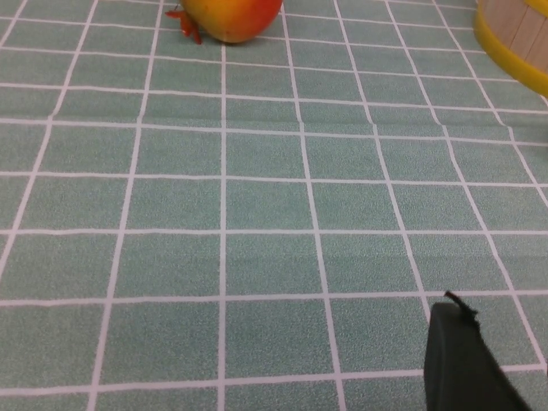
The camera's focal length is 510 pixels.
How much distance separates the camera from the surface at (19, 33)? Round it.
Answer:
0.36 meters.
What's the depth to the surface at (479, 104)? Round it.
Answer:
0.36 meters.
What distance is the surface at (136, 315) from the camera at? Round it.
Answer:
0.22 meters.
Depth of the surface at (128, 311) from the viewer? Round it.
Answer:
0.22 meters.
If I'm looking through this camera, how far away is the surface at (218, 373)? Round it.
Answer:
0.21 meters.
